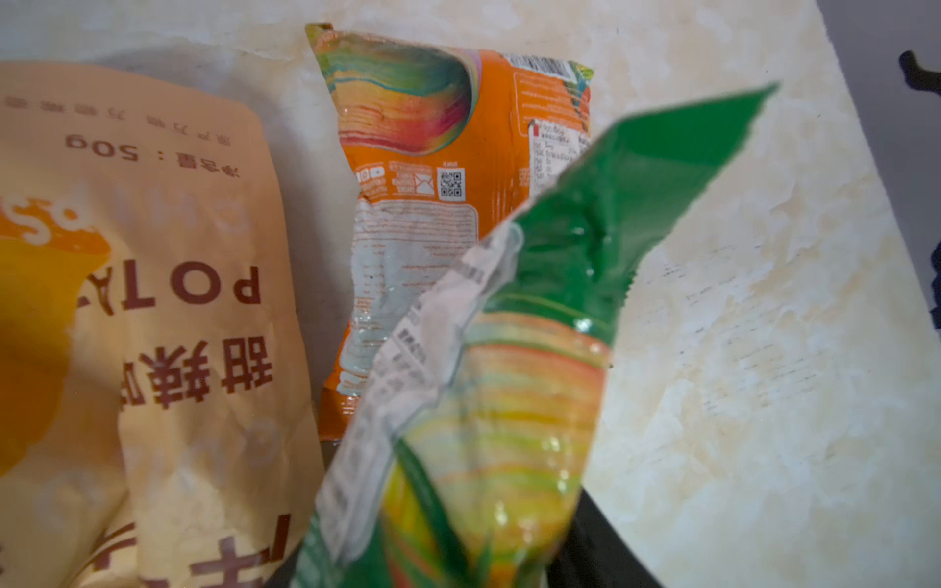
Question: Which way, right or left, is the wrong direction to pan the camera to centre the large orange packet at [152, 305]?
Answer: right

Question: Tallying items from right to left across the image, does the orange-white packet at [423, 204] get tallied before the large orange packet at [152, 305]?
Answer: yes

